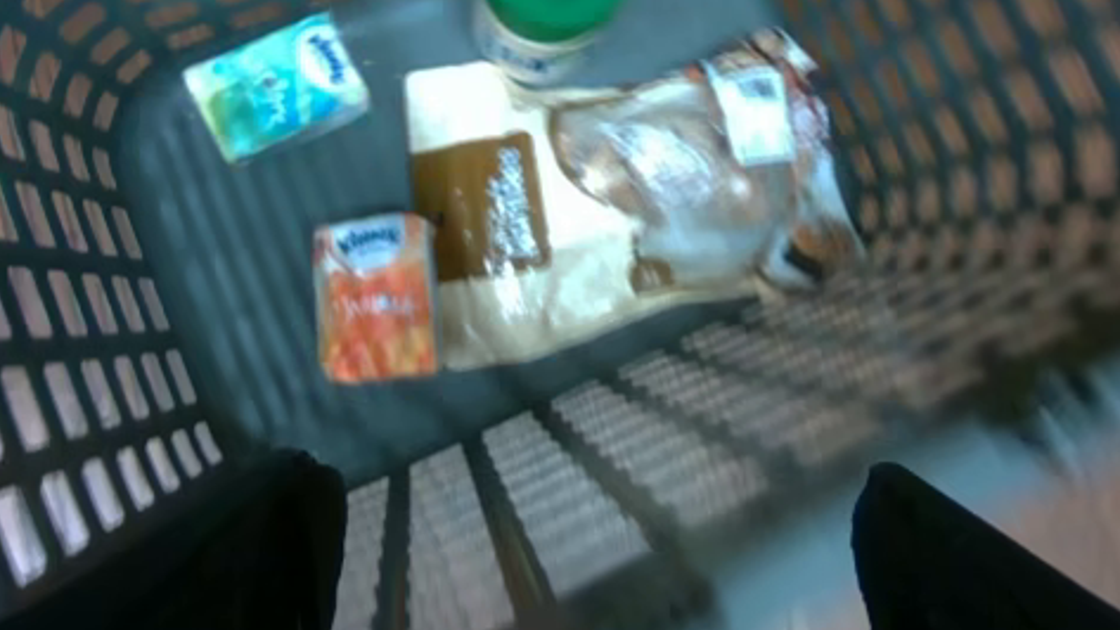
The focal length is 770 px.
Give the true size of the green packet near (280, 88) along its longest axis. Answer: 7.2 cm.
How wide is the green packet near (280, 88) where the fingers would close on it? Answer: I'd say 4.8 cm.
